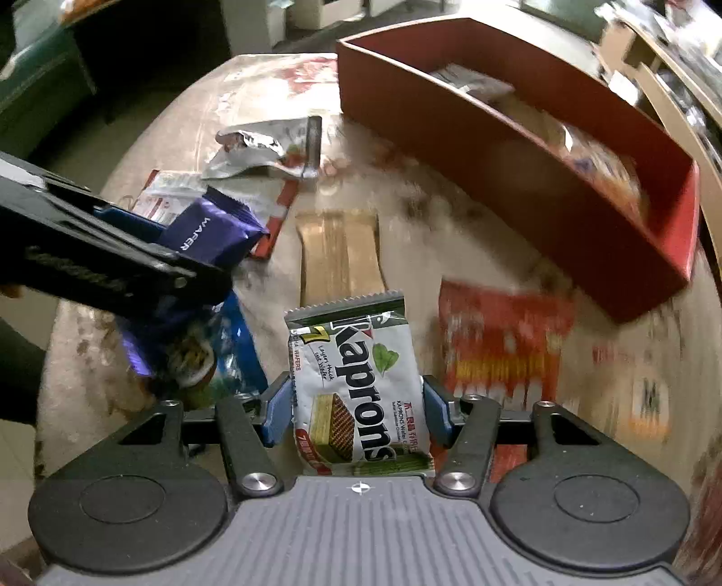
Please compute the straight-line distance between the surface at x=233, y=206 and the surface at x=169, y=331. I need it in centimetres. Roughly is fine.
roughly 7 centimetres
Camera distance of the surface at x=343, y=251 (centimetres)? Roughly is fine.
roughly 19 centimetres
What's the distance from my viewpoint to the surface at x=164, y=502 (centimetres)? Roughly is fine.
roughly 4 centimetres
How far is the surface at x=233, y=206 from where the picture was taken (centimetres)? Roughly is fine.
roughly 17 centimetres
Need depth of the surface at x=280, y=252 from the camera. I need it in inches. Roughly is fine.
roughly 8 inches
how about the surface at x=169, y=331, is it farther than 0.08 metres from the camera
yes
